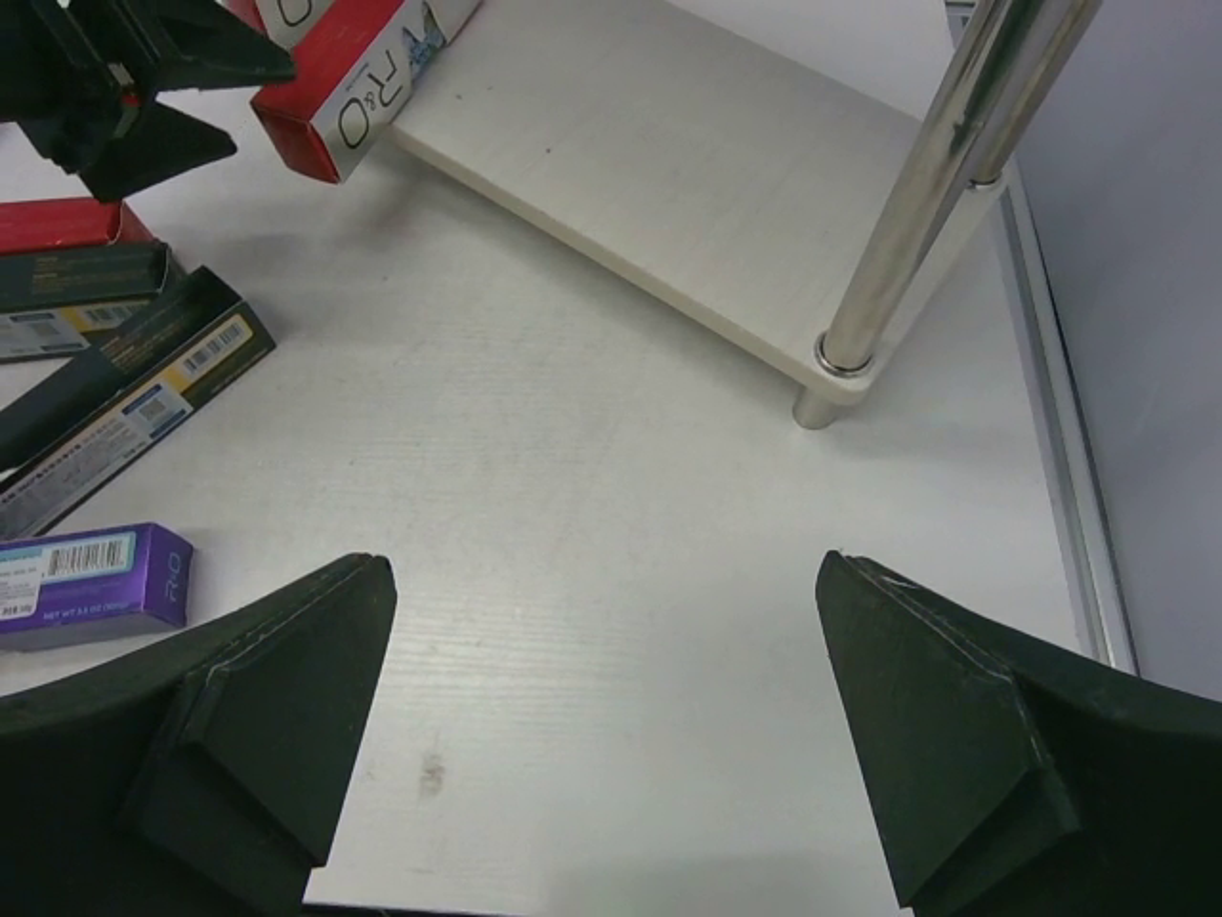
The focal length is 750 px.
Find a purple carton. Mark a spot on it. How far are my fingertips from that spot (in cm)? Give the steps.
Where the fingertips would meet: at (592, 551), depth ≈ 14.9 cm
Purple carton: at (107, 583), depth ≈ 36.5 cm
Forward = object depth - fingertip depth = 36.5 - 14.9 = 21.6 cm
Right of the fingertips ≈ -24.2 cm
Down from the fingertips ≈ 4.4 cm
Distance = √(forward² + right² + down²) = √(21.6² + (-24.2)² + 4.4²) = 32.7 cm
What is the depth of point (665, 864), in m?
0.35
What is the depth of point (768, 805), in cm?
35.8
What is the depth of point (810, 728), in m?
0.37
